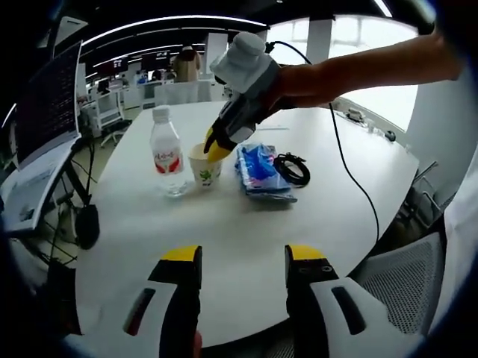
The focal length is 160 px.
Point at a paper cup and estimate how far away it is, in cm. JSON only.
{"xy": [206, 171], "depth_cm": 28.6}
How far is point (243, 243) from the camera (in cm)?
23.4
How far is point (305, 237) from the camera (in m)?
0.246
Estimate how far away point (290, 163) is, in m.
0.434
